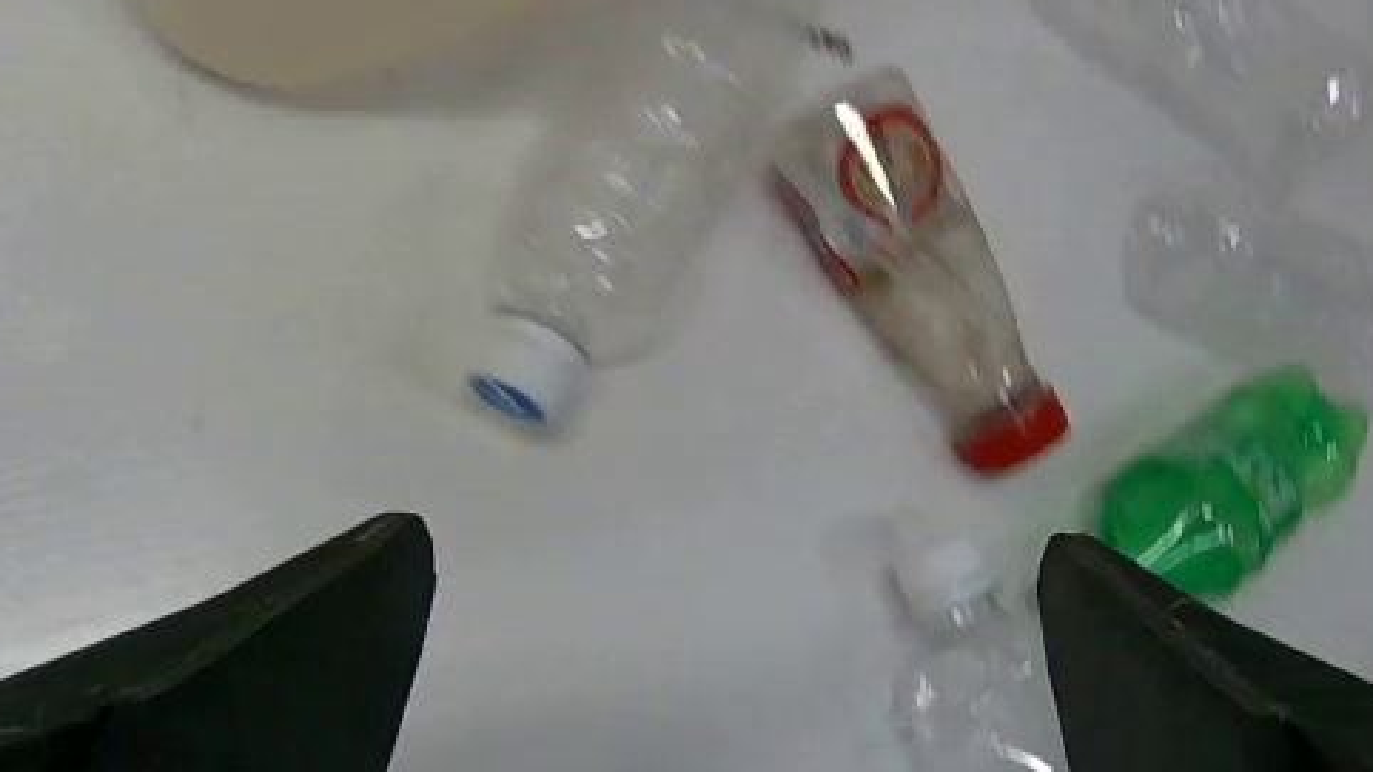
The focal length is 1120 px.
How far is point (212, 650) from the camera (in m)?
0.095
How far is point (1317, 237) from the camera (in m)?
0.555
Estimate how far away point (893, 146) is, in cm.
39.4
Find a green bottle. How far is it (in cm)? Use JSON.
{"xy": [1203, 508], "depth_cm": 41.8}
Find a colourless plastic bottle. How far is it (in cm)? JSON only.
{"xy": [633, 169], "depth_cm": 40.3}
